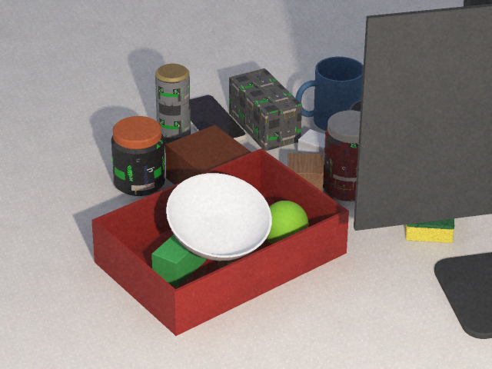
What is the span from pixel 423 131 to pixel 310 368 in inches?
13.47

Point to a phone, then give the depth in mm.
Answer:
(213, 115), 2378 mm

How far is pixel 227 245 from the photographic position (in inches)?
80.12

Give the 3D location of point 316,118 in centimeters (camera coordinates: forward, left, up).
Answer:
(236.4, -11.4, 10.8)

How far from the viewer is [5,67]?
8.260 feet

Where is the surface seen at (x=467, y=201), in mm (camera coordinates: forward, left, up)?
(1904, -290, -22)

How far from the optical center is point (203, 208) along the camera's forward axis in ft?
6.775

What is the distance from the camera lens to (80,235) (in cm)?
212.3

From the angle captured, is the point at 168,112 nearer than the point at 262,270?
No

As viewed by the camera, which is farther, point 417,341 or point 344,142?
point 344,142

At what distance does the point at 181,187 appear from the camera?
2035 millimetres

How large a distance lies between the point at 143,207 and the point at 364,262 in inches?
12.79

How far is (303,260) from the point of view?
80.25 inches

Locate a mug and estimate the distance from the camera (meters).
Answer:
(333,88), 2.307 meters

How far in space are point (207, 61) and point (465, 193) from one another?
0.768 meters

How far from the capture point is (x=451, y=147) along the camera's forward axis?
1848 millimetres

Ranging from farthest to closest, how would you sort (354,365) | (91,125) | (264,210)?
(91,125), (264,210), (354,365)

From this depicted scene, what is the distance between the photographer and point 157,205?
2.091 metres

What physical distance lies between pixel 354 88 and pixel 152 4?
55.5 centimetres
